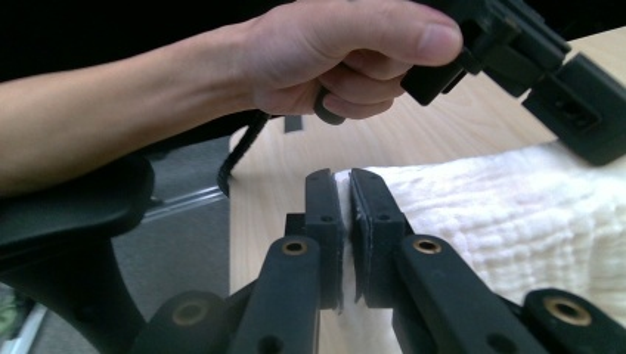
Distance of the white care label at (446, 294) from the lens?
There isn't a white care label in this view.
Does this frame include the cloth?
yes
checking depth order, the spot at pixel (573, 311) or the spot at pixel (115, 303) nearer the camera?
the spot at pixel (573, 311)
I'd like the distance from the camera to the spot at pixel (471, 146).
28.1 cm
